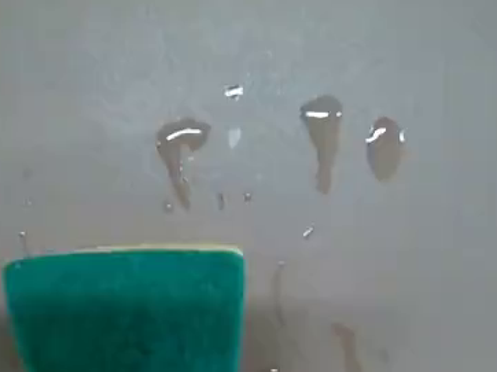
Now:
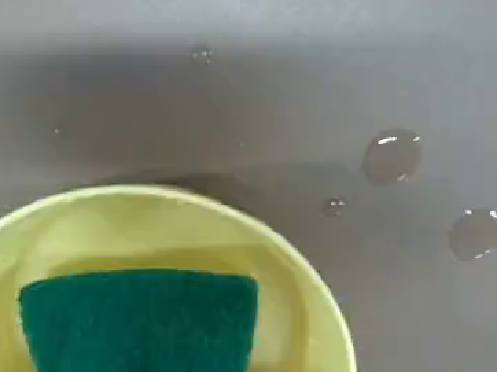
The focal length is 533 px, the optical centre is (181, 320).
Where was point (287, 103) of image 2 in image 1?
out of view
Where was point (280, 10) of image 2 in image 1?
out of view
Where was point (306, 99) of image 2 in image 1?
out of view
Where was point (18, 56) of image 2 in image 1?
out of view
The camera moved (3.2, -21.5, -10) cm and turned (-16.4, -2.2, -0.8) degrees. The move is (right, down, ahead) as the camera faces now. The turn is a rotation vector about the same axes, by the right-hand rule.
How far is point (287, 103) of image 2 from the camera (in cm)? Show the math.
In image 1: out of view, so can't triangulate
Depth by eye ≈ 15.6 cm
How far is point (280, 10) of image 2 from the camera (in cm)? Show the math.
In image 1: out of view, so can't triangulate
Depth by eye ≈ 14.5 cm
